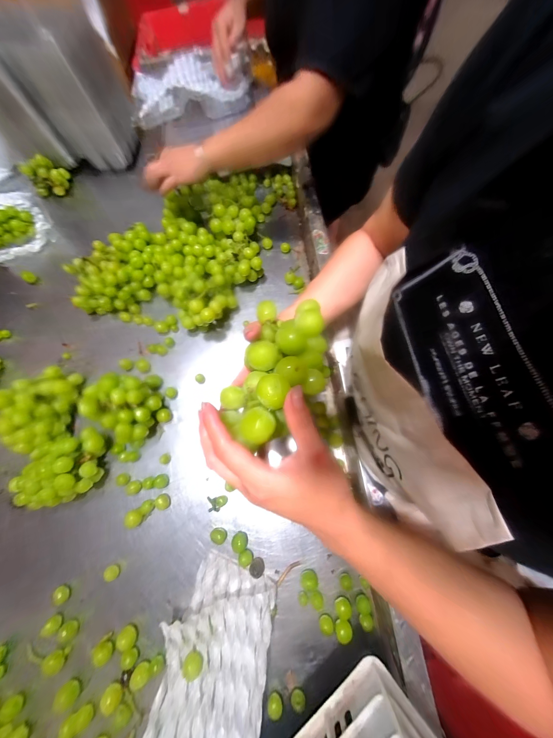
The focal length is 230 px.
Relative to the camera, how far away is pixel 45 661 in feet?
1.215

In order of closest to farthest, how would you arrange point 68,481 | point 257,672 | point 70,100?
point 257,672, point 68,481, point 70,100

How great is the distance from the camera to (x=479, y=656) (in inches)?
6.77

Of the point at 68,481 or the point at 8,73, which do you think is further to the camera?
the point at 8,73

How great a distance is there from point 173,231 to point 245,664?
0.763 meters

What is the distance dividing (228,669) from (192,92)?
1.110m

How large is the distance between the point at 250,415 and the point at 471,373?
15.6 cm

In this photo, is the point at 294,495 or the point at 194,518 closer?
the point at 294,495

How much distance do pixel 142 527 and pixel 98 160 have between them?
925 mm

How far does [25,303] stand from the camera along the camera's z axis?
0.612 meters

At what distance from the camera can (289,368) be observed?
0.199 m

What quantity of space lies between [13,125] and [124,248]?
0.379 m

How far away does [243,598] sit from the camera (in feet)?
1.220

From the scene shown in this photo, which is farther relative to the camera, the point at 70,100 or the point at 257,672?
the point at 70,100

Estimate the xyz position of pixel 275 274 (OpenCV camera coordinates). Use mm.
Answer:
(-1, -232, 580)

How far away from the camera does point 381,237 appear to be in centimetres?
30.6

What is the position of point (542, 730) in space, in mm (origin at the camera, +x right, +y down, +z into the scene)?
(180, 245, 159)

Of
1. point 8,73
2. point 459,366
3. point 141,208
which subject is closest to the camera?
point 459,366

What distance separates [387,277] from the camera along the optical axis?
20.7cm

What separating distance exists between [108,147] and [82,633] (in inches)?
41.80

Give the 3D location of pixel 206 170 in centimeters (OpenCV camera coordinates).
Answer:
(-14.4, -40.6, 48.1)

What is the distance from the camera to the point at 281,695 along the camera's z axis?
0.357 m

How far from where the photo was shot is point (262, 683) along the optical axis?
330mm
